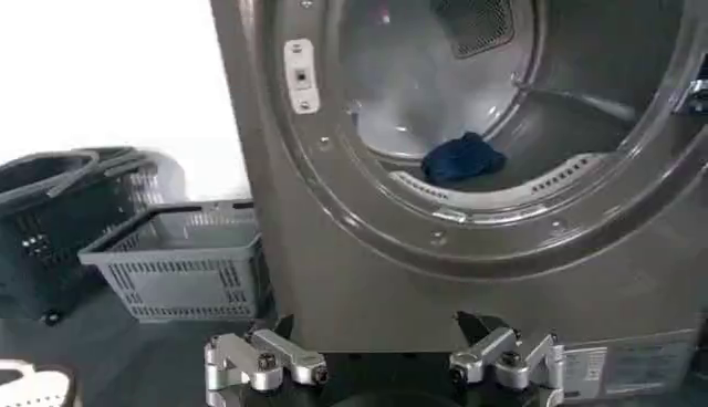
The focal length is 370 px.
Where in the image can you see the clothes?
(464, 158)

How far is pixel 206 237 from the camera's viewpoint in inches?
25.20

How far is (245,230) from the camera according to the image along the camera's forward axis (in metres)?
0.637
